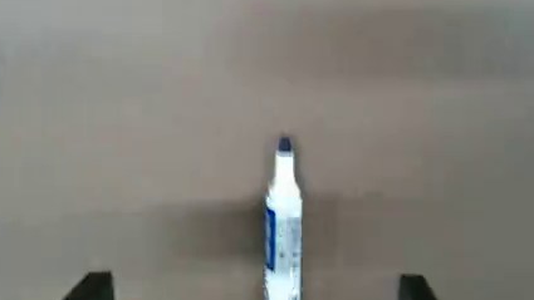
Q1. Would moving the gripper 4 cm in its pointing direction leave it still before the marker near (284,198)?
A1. yes

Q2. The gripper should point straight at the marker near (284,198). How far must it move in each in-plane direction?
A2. 0.7 cm right / 1.1 cm up

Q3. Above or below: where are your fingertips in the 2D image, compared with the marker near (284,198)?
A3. below

